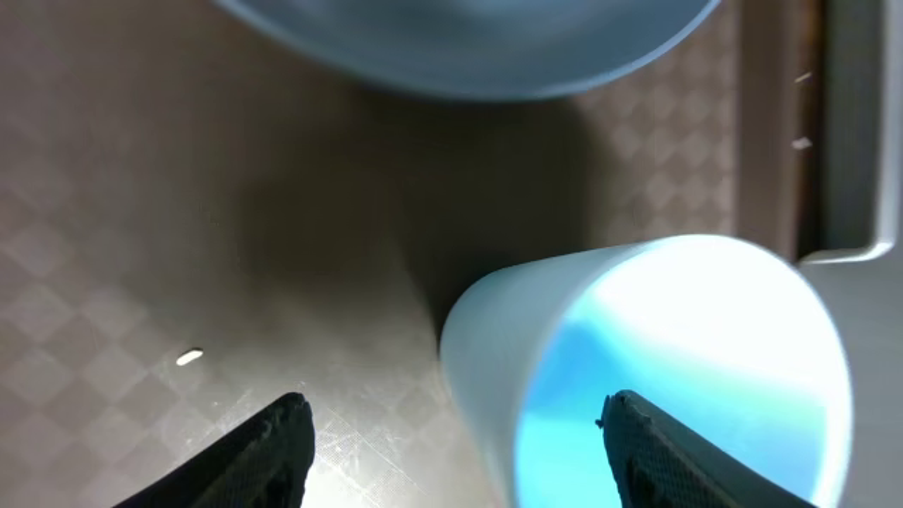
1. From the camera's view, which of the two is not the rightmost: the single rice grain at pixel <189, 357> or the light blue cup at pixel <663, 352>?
the single rice grain
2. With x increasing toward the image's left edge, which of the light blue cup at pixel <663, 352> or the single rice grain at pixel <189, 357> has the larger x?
the single rice grain
